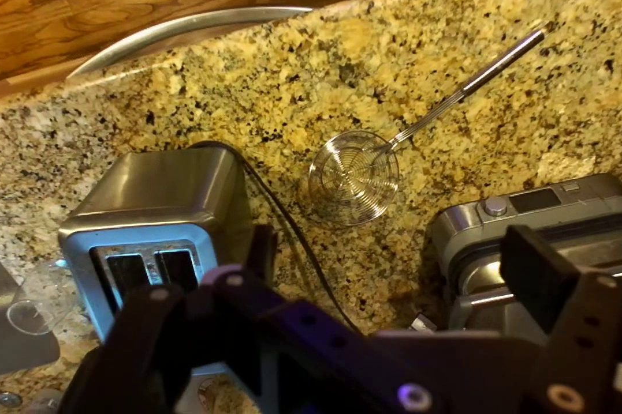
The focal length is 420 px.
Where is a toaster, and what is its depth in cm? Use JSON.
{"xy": [157, 227], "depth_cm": 46.0}
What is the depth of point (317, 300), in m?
0.78
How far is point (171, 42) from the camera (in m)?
0.61
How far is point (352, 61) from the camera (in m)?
0.57
